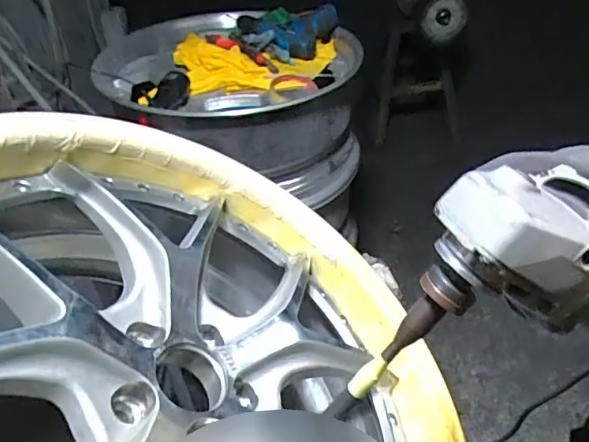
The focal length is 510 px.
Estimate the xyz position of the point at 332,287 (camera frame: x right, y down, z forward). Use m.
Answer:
(0.044, 0.076, 0.585)

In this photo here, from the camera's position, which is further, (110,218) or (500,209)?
(110,218)

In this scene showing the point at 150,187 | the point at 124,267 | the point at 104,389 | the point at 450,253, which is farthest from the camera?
the point at 150,187

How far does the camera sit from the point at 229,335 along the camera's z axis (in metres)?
0.476

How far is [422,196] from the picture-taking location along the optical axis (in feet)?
5.748

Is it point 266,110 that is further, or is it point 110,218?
point 266,110

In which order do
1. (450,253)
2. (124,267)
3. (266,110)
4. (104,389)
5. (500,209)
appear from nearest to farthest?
(500,209), (450,253), (104,389), (124,267), (266,110)

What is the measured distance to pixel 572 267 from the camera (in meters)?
0.243

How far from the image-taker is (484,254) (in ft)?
0.783

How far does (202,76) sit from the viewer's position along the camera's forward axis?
904mm

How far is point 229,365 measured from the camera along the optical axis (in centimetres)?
43.1

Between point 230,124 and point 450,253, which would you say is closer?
point 450,253

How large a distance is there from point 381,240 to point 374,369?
55.82 inches

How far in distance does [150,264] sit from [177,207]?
0.419ft

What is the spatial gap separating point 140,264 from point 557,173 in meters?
0.326

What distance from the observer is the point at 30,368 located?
33.1cm

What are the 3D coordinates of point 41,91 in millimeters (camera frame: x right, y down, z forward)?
(-371, -191, 773)

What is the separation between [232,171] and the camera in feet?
1.884

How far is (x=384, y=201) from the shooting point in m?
1.683

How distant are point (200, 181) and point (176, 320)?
0.184 metres

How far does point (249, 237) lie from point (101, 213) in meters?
0.175

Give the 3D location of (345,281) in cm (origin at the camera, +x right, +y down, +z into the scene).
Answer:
(5.9, 6.9, 58.2)

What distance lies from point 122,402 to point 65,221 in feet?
1.014
